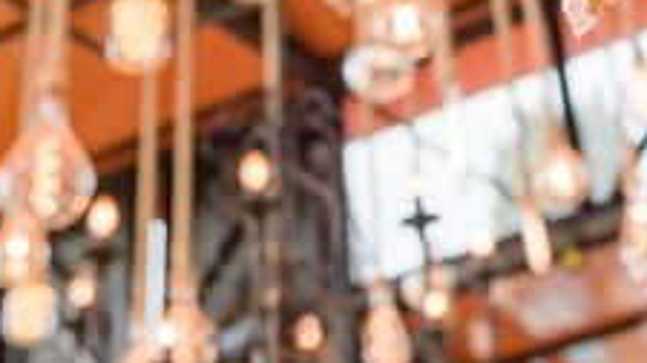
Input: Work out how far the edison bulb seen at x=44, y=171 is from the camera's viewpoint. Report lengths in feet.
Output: 8.1 feet
